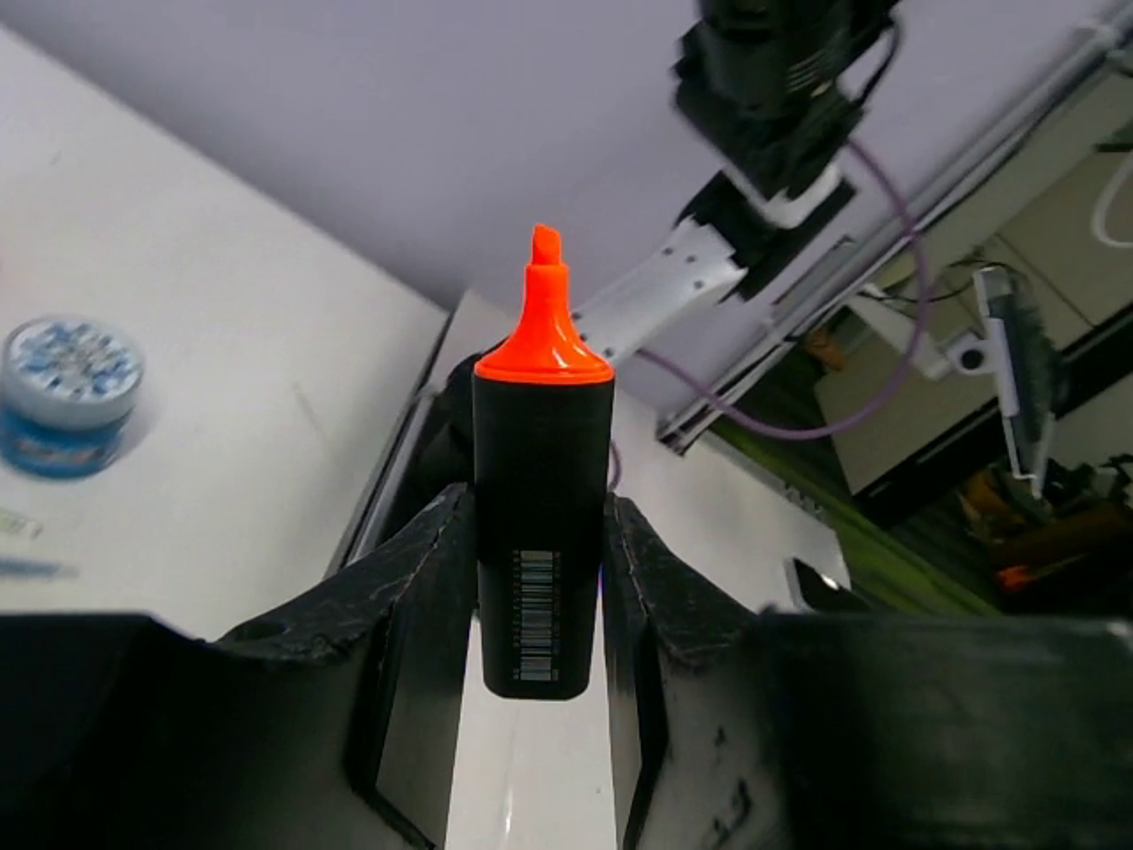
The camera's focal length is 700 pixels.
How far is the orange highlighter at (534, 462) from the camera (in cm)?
13.9
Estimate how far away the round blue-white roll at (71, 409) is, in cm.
39.4
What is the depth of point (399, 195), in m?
0.709
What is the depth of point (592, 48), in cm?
61.5
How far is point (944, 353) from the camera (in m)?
0.744
